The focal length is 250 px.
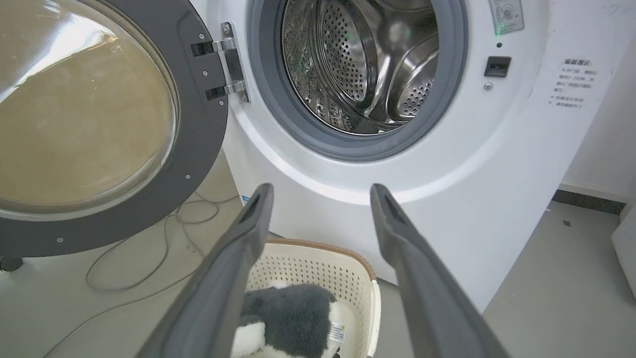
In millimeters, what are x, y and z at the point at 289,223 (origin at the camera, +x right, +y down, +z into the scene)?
(-70, 115, 608)

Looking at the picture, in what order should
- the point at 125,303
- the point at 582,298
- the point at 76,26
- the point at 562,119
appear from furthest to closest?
the point at 125,303 > the point at 582,298 > the point at 76,26 > the point at 562,119

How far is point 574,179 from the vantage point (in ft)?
2.19

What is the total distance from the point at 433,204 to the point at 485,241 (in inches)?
3.72

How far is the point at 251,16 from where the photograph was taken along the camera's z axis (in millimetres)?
386

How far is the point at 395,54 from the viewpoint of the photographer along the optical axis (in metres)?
0.64

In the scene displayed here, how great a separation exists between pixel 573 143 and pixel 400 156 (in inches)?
7.67

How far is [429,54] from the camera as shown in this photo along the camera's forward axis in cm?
59.4

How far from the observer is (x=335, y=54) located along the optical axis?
713 mm

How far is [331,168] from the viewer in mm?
464

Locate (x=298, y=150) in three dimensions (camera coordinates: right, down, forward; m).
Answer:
(-0.038, -0.053, 0.486)

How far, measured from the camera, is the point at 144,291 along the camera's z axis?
1.984 feet

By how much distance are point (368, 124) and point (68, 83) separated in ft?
2.16

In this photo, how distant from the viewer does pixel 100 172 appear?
397mm

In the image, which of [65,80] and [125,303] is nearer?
[65,80]

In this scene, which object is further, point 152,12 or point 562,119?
point 152,12

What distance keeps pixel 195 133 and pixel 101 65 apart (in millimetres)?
160
